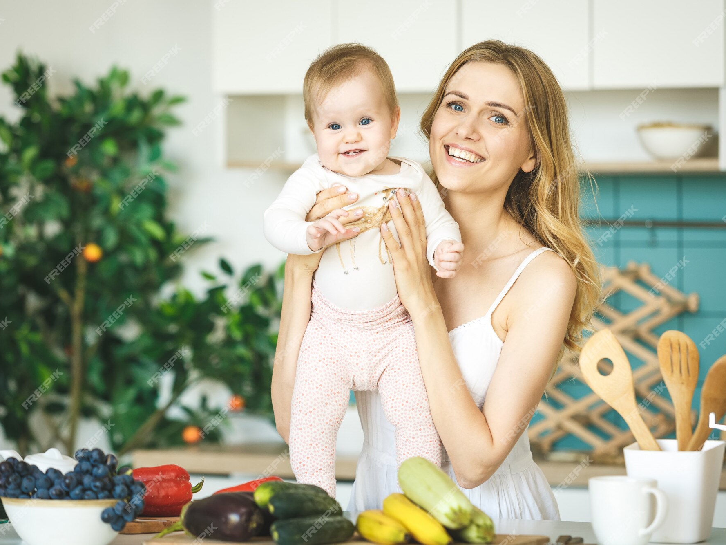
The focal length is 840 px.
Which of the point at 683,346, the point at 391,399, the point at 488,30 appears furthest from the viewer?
the point at 488,30

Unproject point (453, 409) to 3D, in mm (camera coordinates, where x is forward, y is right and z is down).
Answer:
(1229, 132, 200)

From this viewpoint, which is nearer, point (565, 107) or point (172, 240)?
point (565, 107)

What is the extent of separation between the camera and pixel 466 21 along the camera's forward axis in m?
2.52

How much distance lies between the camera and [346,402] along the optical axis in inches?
50.8

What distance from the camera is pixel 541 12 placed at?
2474 mm

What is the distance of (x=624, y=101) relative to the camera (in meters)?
2.72

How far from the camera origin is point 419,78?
254 cm

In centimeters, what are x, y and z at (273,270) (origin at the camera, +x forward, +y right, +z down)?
(291, -31, -1)

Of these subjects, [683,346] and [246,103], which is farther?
[246,103]

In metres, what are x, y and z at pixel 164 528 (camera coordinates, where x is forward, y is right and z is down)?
(1.09, -0.26, 0.33)

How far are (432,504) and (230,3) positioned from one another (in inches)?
82.5

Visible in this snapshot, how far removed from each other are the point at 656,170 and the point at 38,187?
2.04 meters

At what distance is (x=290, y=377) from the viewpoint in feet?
4.52

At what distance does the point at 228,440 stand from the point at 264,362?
1.01 ft

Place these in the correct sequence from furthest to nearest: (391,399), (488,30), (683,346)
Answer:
1. (488,30)
2. (391,399)
3. (683,346)

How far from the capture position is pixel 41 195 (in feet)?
9.43

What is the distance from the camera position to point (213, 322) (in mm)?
2803

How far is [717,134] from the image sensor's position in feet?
8.54

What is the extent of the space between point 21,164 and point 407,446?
2.06 meters

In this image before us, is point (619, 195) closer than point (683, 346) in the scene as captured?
No

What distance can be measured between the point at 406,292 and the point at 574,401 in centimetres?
157

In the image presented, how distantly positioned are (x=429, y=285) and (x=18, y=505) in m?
0.65
